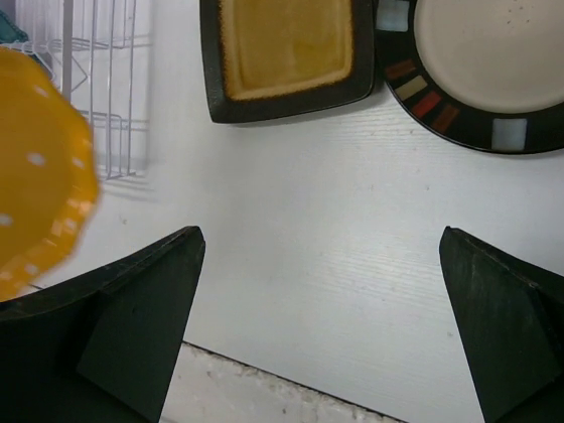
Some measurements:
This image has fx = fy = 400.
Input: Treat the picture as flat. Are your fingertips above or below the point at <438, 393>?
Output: Above.
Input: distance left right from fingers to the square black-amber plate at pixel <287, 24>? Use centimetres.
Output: 3.4 cm to the left.
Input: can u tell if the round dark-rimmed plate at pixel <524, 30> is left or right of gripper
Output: Right.
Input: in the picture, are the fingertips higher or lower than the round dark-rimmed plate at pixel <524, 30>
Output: Lower.
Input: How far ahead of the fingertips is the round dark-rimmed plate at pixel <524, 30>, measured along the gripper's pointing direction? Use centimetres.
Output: 20.5 cm.
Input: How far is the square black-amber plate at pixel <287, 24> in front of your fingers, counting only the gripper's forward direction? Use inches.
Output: 11.9 in.
